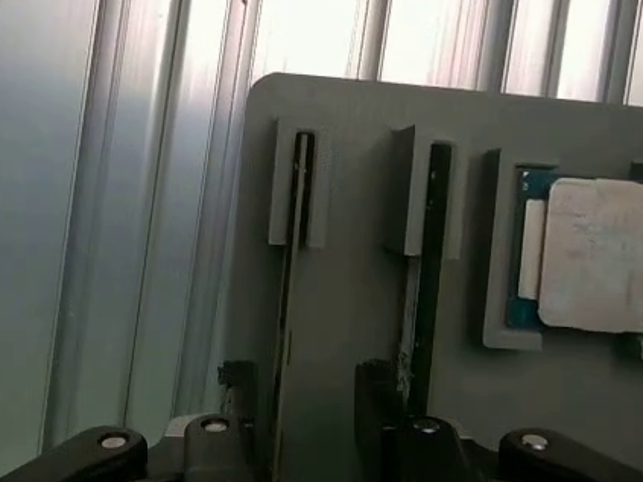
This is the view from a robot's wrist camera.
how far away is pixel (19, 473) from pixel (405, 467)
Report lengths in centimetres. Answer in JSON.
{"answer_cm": 5.9}
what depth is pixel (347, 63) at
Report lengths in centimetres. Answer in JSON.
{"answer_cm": 18.3}
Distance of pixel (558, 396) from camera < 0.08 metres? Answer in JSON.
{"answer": false}
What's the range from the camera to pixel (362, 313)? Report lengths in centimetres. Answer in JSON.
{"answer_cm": 18.4}
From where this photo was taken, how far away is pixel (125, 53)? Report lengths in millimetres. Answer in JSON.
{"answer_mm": 175}
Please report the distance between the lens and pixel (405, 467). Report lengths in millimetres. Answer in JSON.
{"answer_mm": 97}
